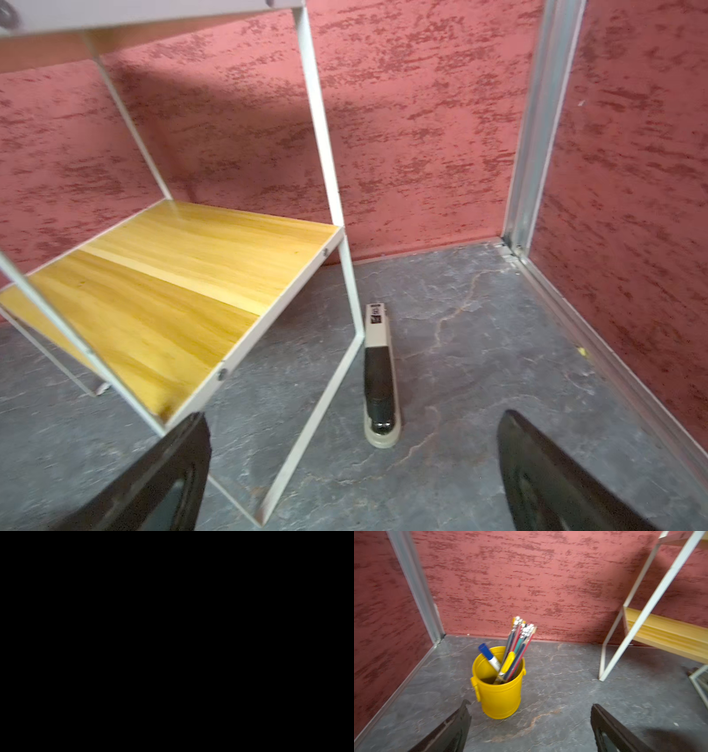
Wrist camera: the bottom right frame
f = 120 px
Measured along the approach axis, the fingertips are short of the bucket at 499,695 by 9.1 cm.
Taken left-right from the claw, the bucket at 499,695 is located 5.3 cm left.
